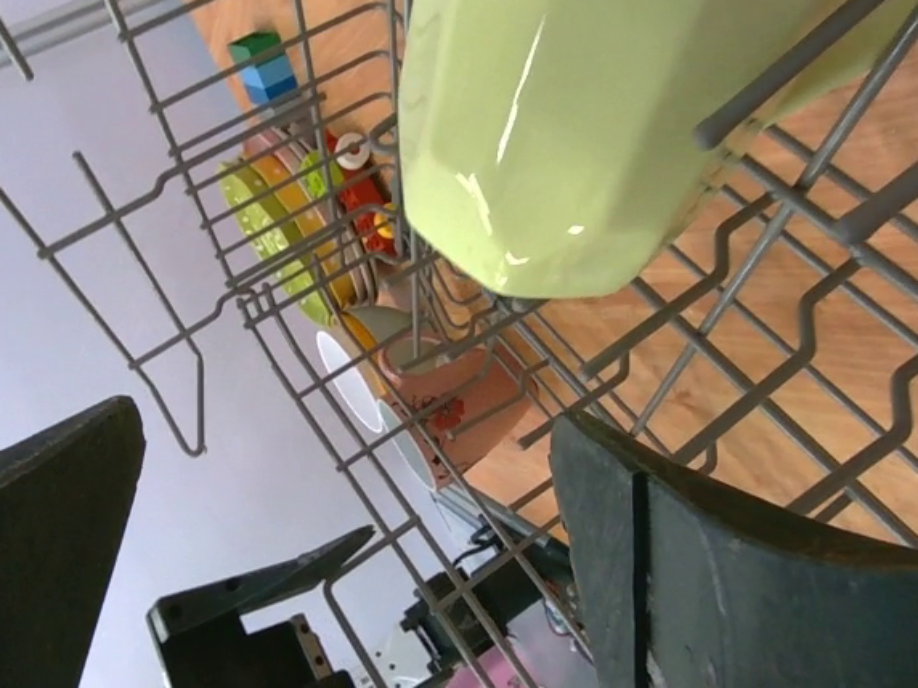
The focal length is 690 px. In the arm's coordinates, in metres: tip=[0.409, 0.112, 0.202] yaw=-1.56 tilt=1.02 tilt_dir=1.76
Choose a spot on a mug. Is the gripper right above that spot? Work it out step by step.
Mug: at (471, 387)
Where the gripper would land: (892, 98)
Offset right in the image ≈ -0.099 m
Offset up in the image ≈ -0.316 m
Image right, in the arm's axes = (cos(yaw), sin(yaw)) = (cos(-1.56), sin(-1.56)) = (0.011, -1.000)
Image up, in the arm's axes = (-sin(yaw), cos(yaw)) = (1.000, 0.011)
Move = offset right × image right + offset up × image up = -0.099 × (0.011, -1.000) + (-0.316) × (1.000, 0.011) = (-0.317, 0.096) m
New position = tip + move = (0.409, 0.112) + (-0.317, 0.096) = (0.092, 0.208) m
Length of the move = √((-0.317)² + 0.096²) = 0.331 m
Lined up (within 0.02 m)? 0.331 ≥ 0.02, so no
